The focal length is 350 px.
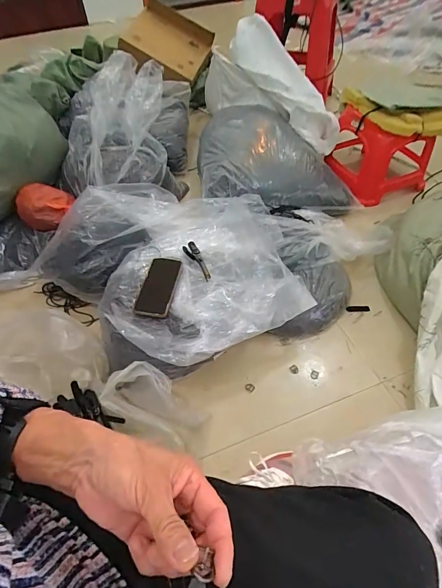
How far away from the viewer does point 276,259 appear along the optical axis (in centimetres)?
75.0

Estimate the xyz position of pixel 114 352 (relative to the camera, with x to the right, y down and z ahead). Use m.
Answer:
(-0.238, 0.129, 0.763)

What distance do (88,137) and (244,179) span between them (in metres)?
0.536

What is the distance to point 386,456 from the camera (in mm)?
550

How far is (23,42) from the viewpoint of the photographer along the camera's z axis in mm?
1509

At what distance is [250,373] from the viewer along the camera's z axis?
0.862 m

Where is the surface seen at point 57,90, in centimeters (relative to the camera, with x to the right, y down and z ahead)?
(-54.0, -67.3, 112.1)

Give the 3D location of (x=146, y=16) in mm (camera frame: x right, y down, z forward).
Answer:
(-373, -1388, 1707)

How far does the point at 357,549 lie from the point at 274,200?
3.167 ft

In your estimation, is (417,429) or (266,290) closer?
(417,429)

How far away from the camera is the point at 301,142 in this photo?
52.30 inches

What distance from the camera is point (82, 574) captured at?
0.267 m

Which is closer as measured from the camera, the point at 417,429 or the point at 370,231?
the point at 417,429

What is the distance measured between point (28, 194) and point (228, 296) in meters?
0.647

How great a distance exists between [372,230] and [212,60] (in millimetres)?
1211

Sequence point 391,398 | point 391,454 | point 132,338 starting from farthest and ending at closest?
point 391,398 → point 132,338 → point 391,454

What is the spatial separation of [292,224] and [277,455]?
61.9 centimetres

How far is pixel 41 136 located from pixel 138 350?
84.3cm

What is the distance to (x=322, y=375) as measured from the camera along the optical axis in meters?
0.852

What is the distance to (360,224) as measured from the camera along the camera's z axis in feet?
3.922

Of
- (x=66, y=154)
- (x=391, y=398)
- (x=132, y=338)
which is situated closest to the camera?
(x=132, y=338)

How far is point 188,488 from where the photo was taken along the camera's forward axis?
0.843ft

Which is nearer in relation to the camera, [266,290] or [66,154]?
[266,290]
